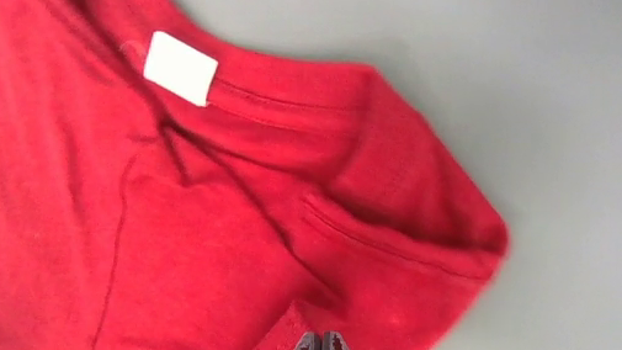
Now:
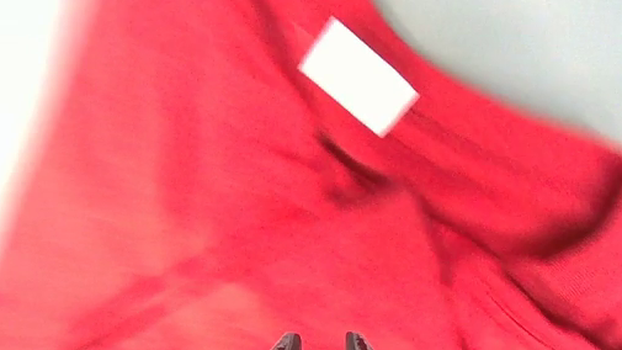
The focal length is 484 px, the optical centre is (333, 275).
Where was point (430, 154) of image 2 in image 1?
[244, 112]
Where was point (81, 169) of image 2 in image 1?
[10, 197]
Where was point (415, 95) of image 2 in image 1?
[222, 69]
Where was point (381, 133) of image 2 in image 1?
[203, 105]
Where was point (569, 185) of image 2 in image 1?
[345, 105]
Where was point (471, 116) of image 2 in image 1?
[265, 74]
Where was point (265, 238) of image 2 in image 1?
[145, 216]
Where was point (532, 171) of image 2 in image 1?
[318, 103]
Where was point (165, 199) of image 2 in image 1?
[70, 204]
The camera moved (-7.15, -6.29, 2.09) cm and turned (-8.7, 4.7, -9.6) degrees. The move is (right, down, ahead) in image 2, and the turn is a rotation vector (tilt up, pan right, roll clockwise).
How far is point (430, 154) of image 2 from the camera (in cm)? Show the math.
Match in image 1: (244, 112)
Lens distortion: small
Corrected for the turn = (244, 112) rotated by (8.7, -4.7, 9.6) degrees = (232, 4)
Parallax in x = 232 − 430 = -198 px
Pixels from centre = 232 − 333 = -101 px
Depth = (focal length × move right − pixels from centre × move ahead) / parallax = (484 × (-7.15) − (-101) × 2.09) / (-198) = (-3460.6 − (-211.09)) / (-198) = -3249.51 / (-198) = 16.4 cm
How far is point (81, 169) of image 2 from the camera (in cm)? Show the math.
Match in image 1: (10, 197)
Lens distortion: small
Corrected for the turn = (10, 197) rotated by (8.7, -4.7, 9.6) degrees = (-42, 49)
Parallax in x = -42 − 81 = -123 px
Pixels from centre = -42 − 333 = -375 px
Depth = (focal length × move right − pixels from centre × move ahead) / parallax = (484 × (-7.15) − (-375) × 2.09) / (-123) = (-3460.6 − (-783.75)) / (-123) = -2676.85 / (-123) = 21.8 cm
